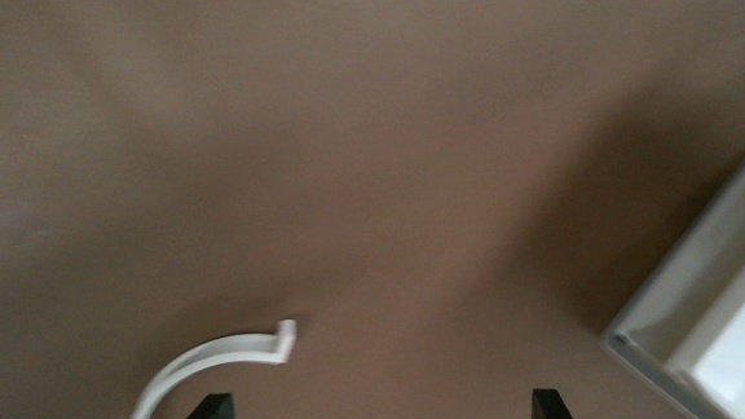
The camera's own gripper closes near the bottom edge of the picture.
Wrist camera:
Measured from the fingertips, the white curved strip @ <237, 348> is 10 in away.
